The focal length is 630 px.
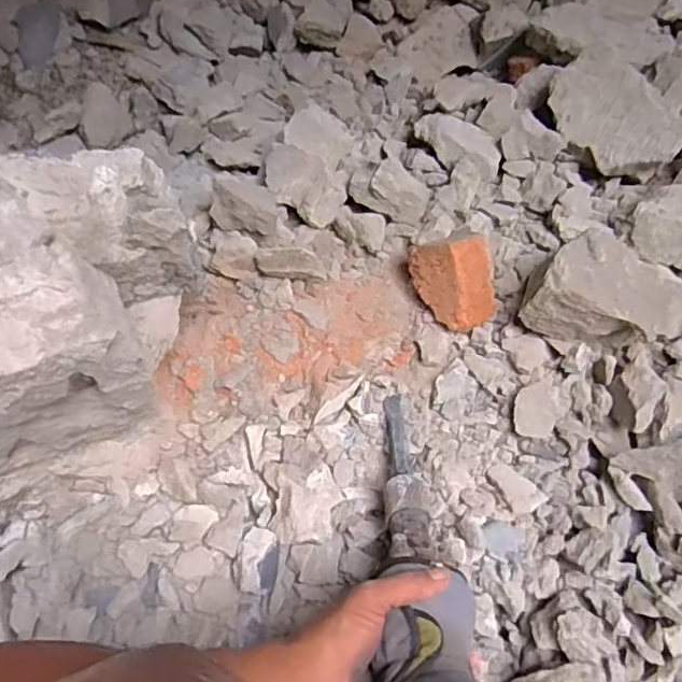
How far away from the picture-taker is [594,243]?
0.663 metres

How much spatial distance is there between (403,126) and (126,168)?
53.9 centimetres

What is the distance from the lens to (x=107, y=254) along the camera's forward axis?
50.8cm

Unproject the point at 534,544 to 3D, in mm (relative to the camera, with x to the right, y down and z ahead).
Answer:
(194, 205, 625)

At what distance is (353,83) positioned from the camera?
3.431 ft

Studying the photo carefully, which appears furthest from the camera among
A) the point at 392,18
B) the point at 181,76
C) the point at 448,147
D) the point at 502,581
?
the point at 392,18

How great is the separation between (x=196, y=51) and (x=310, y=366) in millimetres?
654

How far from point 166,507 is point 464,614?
0.316 m

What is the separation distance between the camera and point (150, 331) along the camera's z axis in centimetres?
62.3

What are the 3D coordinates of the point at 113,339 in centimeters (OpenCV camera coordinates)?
(-16.9, -0.1, 46.9)

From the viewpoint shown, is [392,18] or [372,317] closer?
[372,317]

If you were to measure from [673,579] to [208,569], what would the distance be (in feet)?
1.495

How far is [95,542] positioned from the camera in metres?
0.612

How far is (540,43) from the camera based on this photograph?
93.4 cm

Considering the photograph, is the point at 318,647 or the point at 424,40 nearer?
the point at 318,647

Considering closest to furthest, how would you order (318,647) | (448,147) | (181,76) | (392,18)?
(318,647) → (448,147) → (181,76) → (392,18)

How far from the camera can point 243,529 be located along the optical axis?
2.010 feet

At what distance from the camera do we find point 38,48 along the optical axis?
1.096 meters

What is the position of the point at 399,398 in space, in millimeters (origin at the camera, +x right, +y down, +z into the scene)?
(67, 66, 713)

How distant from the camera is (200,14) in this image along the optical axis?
1.054 metres

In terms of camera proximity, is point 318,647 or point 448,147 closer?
point 318,647

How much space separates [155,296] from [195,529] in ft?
0.765

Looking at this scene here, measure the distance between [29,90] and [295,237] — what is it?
0.628 m
